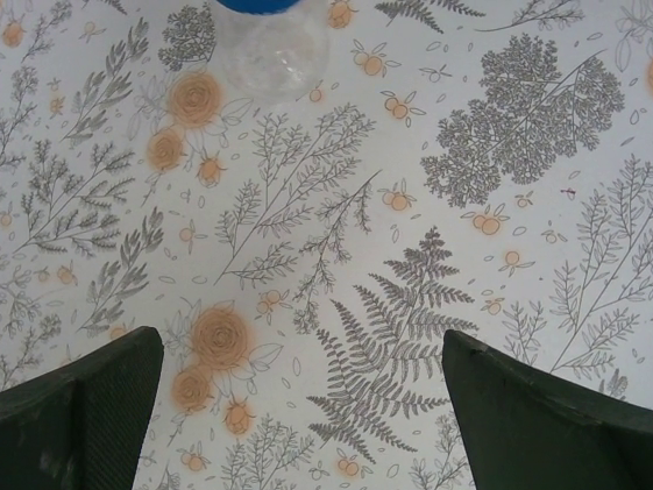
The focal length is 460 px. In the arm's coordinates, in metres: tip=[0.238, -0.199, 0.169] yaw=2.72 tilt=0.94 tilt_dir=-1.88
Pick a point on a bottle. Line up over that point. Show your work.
Bottle: at (272, 41)
Spot straight below the gripper: (341, 322)
Offset right in the picture ~ -0.046 m
Offset up in the picture ~ 0.198 m
Picture right, in the arm's axes = (cos(yaw), sin(yaw)) = (cos(2.72), sin(2.72)) = (-0.912, 0.409)
Picture up, in the arm's axes = (-sin(yaw), cos(yaw)) = (-0.409, -0.912)
Move = offset right * picture right + offset up * picture up = -0.046 * (-0.912, 0.409) + 0.198 * (-0.409, -0.912) = (-0.039, -0.199) m
New position = tip + move = (0.238, -0.199) + (-0.039, -0.199) = (0.199, -0.398) m
Length of the move = sqrt((-0.039)**2 + (-0.199)**2) = 0.203 m
Lined up already (within 0.02 m)? 0.203 >= 0.02, so no
